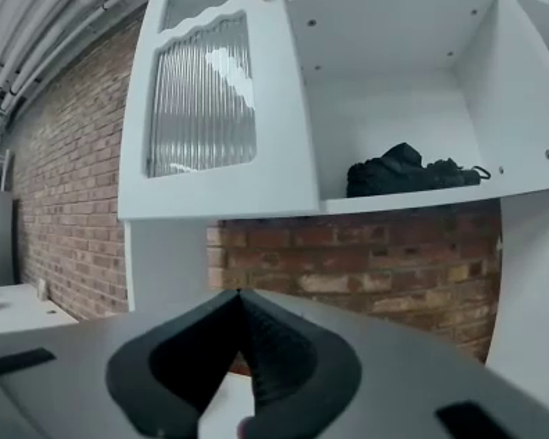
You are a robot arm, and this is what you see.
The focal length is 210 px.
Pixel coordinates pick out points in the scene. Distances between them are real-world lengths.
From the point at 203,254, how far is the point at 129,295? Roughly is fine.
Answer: 22 cm.
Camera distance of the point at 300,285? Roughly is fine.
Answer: 54 cm.
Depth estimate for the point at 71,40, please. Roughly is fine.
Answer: 69 cm.
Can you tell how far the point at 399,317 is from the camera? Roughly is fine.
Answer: 49 cm.
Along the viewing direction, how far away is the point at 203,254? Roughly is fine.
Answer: 50 cm.
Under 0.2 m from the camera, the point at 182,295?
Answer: No.
